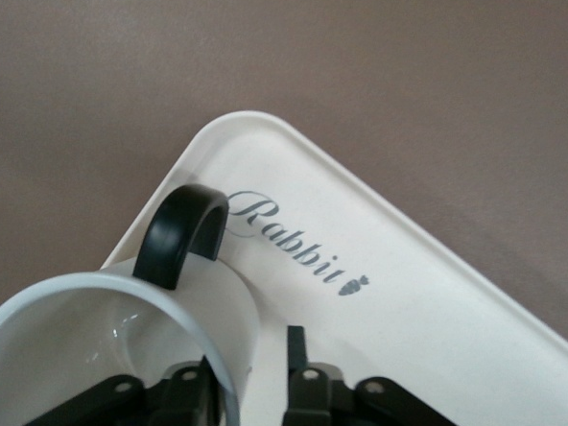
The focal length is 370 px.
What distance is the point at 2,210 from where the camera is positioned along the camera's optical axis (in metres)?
0.208

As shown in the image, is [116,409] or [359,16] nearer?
[116,409]

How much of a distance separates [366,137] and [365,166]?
0.015 metres

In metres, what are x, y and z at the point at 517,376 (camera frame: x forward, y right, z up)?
(0.190, 0.121, -0.085)

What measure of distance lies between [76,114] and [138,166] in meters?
0.045

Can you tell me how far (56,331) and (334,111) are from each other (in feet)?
0.527

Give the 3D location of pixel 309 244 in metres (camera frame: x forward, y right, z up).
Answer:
(0.191, 0.013, -0.016)

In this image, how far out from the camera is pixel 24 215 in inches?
8.17

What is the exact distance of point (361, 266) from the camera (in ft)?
0.625

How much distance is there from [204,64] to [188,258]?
105mm

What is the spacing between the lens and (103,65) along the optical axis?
200mm

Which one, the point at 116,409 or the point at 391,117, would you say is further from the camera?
the point at 391,117

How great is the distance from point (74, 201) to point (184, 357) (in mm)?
105

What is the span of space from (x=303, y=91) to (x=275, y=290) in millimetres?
104

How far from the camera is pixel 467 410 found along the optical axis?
19.2cm

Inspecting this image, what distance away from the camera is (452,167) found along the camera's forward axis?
19.0 cm

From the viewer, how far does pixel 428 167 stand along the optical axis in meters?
0.191

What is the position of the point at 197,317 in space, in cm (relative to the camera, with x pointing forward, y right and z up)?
(11.6, -2.7, -3.3)

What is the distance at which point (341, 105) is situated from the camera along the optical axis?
0.193 meters

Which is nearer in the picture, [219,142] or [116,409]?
[116,409]

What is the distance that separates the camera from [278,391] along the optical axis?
0.196 meters
